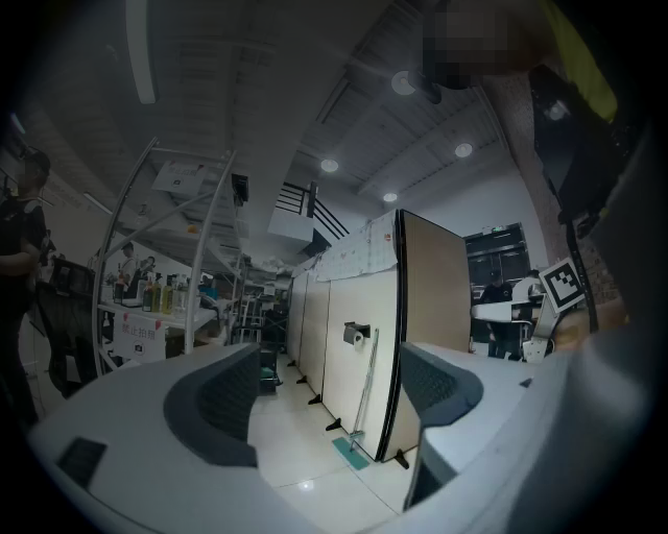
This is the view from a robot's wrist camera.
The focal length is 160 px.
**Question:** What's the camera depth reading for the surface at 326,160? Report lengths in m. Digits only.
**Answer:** 4.31

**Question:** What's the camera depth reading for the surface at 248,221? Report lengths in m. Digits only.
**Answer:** 2.85

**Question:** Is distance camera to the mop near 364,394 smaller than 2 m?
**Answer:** Yes

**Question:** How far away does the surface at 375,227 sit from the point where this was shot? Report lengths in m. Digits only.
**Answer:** 1.17

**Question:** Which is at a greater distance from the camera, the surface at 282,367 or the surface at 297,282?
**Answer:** surface at 297,282

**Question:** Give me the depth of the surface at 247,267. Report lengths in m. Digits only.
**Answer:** 3.75

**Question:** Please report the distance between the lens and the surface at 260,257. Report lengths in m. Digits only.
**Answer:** 3.99

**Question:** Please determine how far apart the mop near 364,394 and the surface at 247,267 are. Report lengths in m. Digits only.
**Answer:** 3.84

